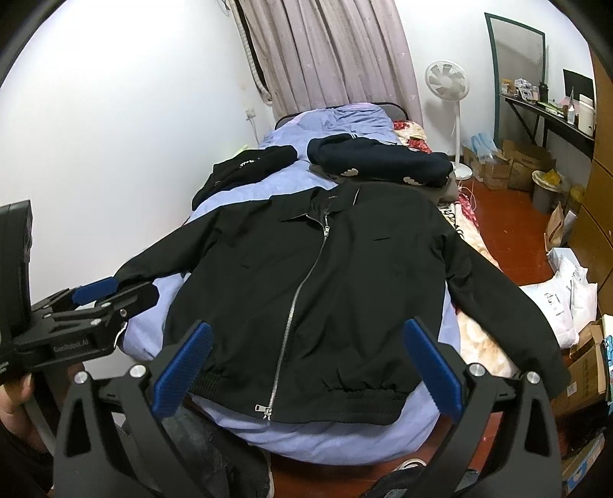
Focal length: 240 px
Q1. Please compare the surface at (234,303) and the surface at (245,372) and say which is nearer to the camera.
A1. surface at (245,372)

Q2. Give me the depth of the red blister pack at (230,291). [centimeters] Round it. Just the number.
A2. not in the image

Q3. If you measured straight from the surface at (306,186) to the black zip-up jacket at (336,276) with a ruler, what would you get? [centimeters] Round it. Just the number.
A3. 47

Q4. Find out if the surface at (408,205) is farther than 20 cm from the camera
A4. yes

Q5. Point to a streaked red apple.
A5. no streaked red apple visible

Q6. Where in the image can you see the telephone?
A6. not visible

